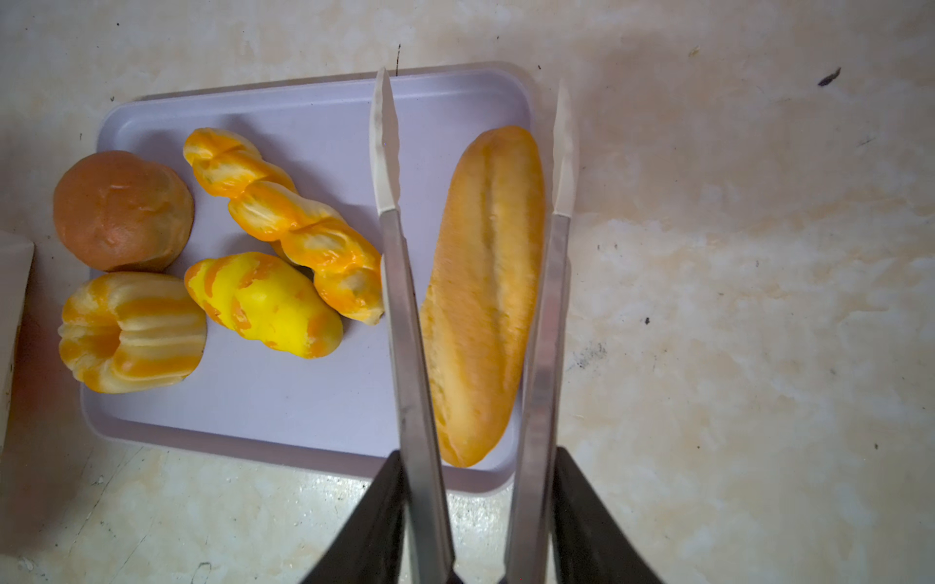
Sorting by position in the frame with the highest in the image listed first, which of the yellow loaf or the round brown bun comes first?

The round brown bun

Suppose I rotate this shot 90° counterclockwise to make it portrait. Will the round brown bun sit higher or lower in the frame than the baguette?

Lower

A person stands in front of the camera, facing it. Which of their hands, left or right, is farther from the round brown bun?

Left

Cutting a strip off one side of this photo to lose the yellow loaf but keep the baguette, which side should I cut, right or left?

Left

